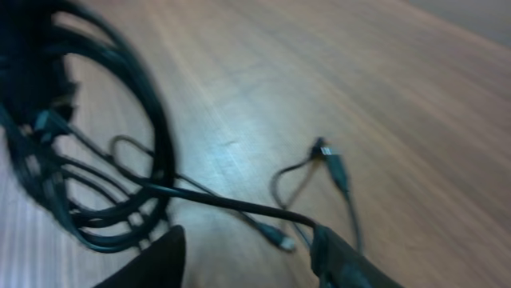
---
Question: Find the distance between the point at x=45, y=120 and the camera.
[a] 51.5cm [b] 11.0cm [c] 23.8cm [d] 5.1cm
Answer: b

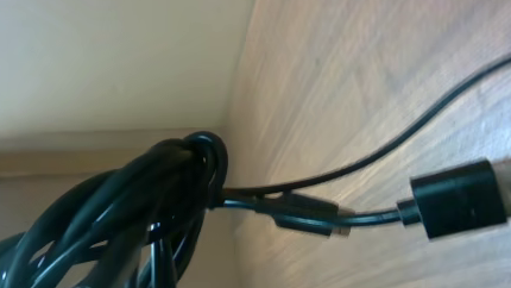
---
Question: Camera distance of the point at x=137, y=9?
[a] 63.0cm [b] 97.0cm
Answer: a

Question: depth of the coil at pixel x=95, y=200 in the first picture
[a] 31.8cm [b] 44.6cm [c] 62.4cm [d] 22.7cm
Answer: d

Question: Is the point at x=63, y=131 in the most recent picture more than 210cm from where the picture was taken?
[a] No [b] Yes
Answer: a

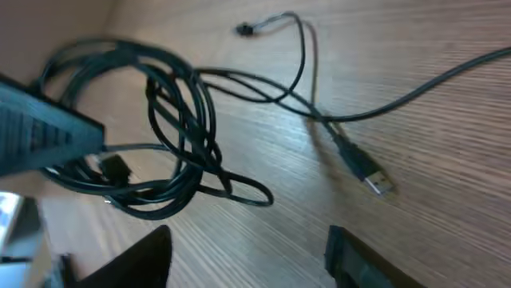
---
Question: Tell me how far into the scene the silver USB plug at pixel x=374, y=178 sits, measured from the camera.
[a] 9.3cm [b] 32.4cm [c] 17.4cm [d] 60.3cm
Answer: c

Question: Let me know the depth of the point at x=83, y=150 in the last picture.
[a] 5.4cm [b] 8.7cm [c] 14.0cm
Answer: c

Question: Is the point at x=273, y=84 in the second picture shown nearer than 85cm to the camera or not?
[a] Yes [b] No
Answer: a

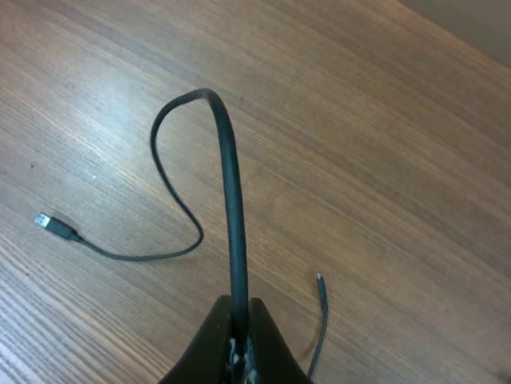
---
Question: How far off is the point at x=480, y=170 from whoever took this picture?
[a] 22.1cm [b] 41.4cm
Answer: b

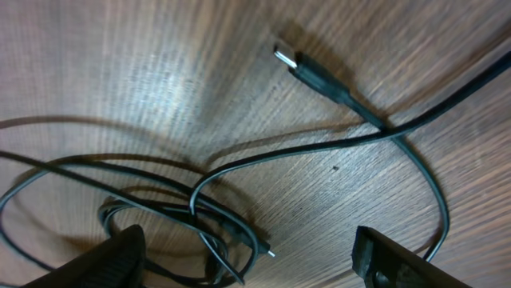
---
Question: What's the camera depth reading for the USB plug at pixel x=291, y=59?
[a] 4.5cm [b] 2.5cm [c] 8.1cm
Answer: c

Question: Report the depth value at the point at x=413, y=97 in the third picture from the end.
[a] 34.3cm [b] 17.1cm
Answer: b

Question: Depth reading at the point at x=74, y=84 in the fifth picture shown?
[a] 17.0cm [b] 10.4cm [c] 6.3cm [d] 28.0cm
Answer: b

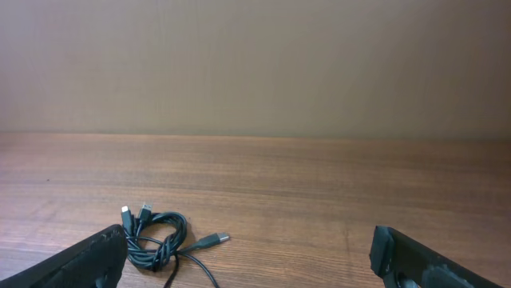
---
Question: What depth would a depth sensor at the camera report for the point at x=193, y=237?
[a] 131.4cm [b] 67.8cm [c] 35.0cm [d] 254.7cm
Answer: c

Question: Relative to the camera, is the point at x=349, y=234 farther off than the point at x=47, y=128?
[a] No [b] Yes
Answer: a

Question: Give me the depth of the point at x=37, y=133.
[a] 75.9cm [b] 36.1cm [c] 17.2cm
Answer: a

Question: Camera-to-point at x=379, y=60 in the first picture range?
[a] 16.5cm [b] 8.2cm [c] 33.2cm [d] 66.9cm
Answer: c

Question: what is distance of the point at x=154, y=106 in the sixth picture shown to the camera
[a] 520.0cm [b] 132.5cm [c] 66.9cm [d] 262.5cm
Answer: c

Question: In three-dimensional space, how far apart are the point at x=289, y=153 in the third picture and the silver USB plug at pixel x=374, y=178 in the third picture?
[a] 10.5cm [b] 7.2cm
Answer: b

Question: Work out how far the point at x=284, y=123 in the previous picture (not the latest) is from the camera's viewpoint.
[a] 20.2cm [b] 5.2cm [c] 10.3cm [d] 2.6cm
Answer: c

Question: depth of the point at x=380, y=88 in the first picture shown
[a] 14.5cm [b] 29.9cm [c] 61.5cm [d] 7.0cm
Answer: b

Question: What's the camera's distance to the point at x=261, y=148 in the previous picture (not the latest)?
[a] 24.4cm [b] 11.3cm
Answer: b

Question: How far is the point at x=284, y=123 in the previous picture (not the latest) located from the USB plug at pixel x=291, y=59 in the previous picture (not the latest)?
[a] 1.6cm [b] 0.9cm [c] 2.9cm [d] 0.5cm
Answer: c

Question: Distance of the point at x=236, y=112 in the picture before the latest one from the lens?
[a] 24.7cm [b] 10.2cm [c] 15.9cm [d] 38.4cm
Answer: b

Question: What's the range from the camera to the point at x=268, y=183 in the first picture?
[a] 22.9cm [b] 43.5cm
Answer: a

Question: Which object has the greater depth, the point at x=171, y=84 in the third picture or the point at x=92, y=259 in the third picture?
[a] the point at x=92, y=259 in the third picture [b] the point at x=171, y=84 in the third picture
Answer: a

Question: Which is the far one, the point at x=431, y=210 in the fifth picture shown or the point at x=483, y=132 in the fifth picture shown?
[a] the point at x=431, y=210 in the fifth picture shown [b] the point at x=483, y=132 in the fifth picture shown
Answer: a

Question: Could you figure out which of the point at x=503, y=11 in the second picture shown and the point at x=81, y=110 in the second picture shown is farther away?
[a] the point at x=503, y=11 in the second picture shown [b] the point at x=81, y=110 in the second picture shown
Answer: b

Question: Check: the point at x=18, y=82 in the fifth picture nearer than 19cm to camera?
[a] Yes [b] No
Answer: a

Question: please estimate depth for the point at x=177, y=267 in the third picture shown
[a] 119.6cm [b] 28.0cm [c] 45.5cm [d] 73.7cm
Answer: b

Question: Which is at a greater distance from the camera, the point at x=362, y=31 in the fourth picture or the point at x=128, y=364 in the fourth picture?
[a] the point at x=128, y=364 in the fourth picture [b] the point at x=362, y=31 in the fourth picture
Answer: b

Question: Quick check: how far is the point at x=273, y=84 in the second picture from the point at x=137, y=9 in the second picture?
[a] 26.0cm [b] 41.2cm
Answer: a

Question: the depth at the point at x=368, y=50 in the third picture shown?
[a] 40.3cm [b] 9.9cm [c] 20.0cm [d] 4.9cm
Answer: c

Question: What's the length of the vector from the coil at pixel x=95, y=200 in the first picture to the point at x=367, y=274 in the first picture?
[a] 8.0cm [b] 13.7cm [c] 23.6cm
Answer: c

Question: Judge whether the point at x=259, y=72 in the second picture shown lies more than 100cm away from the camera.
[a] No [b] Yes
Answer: a

